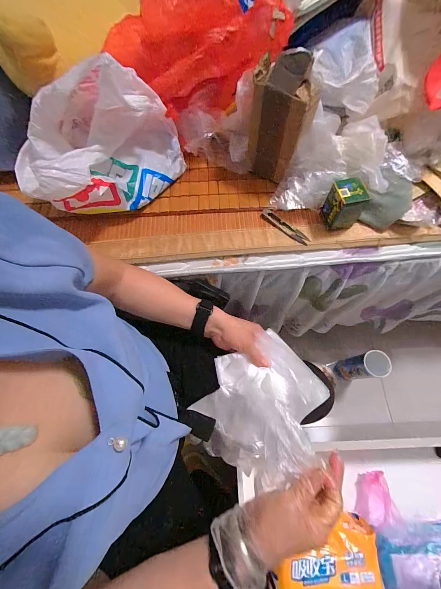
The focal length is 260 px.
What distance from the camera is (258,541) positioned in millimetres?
268

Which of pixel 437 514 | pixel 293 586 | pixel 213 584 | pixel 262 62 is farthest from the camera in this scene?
pixel 437 514

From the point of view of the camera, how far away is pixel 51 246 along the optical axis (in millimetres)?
213

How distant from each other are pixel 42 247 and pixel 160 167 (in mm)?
345

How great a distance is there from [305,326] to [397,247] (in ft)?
0.99

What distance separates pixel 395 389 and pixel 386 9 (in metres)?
0.93

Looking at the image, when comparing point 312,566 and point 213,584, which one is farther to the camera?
point 312,566

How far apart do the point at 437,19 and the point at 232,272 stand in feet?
1.51

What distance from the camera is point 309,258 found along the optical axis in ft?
1.49

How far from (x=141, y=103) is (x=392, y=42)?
0.39m

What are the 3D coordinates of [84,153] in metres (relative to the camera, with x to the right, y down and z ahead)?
(-0.196, -0.203, 0.370)

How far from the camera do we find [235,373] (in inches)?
16.79

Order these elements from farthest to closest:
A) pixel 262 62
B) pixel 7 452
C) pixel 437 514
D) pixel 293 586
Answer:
pixel 437 514 > pixel 293 586 > pixel 262 62 > pixel 7 452

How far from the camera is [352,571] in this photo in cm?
50.3

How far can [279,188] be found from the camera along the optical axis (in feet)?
1.55

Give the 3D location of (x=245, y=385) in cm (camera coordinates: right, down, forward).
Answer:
(4.2, 14.9, 42.2)

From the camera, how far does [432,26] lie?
1.192 ft

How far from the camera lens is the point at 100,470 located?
181mm

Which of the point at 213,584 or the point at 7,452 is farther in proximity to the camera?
the point at 213,584

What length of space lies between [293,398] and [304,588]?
16.08 inches

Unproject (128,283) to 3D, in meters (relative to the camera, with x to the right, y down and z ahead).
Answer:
(-0.140, -0.017, 0.392)

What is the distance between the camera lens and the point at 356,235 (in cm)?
45.3

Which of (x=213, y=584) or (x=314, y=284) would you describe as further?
(x=314, y=284)
